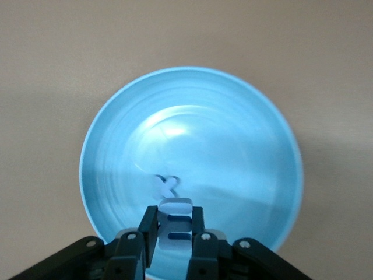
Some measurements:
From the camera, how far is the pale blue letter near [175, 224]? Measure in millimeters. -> About 147 mm from the camera.
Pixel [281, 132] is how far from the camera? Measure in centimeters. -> Approximately 19.4 cm.
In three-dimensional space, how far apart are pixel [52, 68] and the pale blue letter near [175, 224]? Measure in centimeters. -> Approximately 20.5 cm.
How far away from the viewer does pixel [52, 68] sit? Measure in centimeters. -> Roughly 23.3 cm from the viewpoint.
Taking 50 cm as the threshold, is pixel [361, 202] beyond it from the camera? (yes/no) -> No
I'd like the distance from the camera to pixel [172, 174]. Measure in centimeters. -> Close to 22.1 cm.
